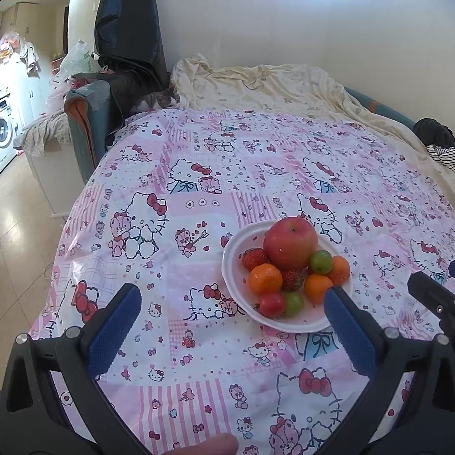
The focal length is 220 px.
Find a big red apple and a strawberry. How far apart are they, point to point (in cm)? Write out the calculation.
Big red apple: pixel (289, 244), depth ~ 28.1 cm
Strawberry: pixel (254, 256), depth ~ 29.5 cm
Difference in the image plane ~ 4.9 cm
Depth difference = 29.5 - 28.1 = 1.4 cm
Distance = sqrt(difference in the image plane**2 + depth difference**2) = sqrt(4.9**2 + 1.4**2) = 5.1 cm
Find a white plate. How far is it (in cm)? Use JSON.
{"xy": [310, 320], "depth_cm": 24.9}
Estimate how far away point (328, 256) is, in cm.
27.1
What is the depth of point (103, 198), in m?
0.324
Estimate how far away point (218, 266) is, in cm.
29.7
